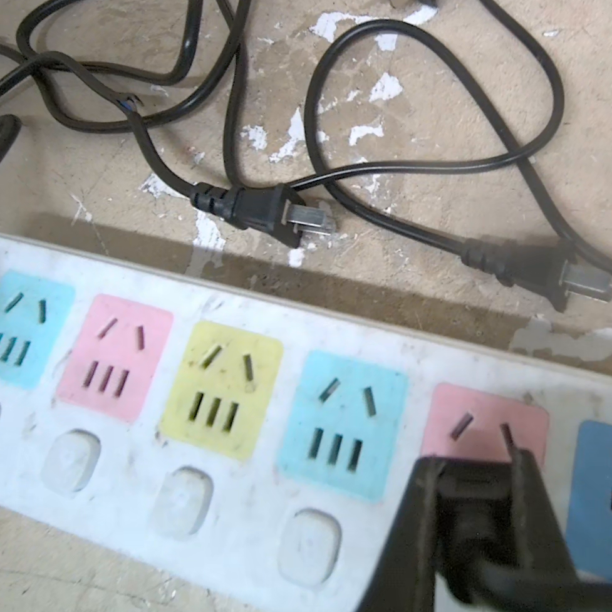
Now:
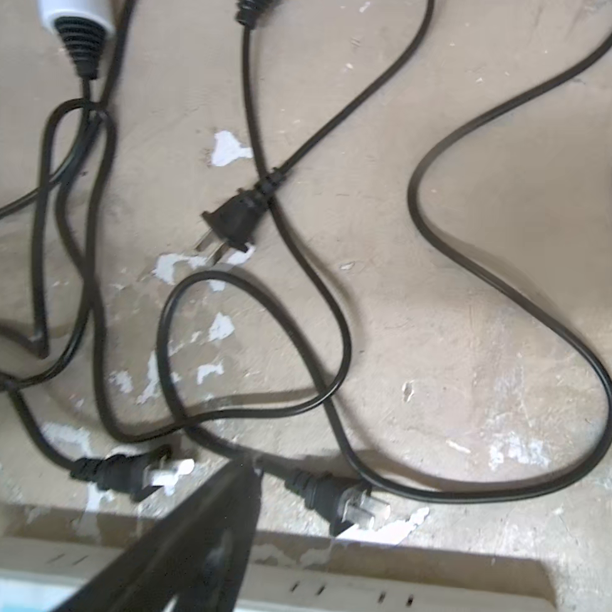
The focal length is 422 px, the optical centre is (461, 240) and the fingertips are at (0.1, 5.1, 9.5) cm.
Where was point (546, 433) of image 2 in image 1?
out of view
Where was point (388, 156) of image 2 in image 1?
out of view
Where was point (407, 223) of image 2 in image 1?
out of view
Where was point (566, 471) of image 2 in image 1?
out of view
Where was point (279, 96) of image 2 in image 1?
out of view
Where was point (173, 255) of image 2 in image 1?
[338, 13]
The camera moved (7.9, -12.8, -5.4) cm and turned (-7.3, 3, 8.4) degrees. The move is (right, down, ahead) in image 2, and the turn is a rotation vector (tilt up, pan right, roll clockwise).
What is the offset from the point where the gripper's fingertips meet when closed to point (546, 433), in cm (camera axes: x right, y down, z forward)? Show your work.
Match in image 1: out of view, so can't triangulate
Estimated depth ≈ 20.8 cm
Right of the camera ≈ 4.2 cm
Down from the camera ≈ 8.9 cm
Offset = (right, down, depth) - fingertips = (4.2, 8.9, 20.8) - (0.1, 5.1, 9.5) = (4.1, 3.8, 11.3) cm
Would closing now pinch that exact spot? no
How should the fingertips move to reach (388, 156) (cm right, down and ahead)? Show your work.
Match in image 1: out of view, so can't triangulate
Estimated depth ≈ 23.9 cm
Right of the camera ≈ -4.2 cm
Down from the camera ≈ -4.4 cm
Offset = (right, down, depth) - fingertips = (-4.2, -4.4, 23.9) - (0.1, 5.1, 9.5) = (-4.3, -9.5, 14.4) cm
Would closing now pinch that exact spot? no
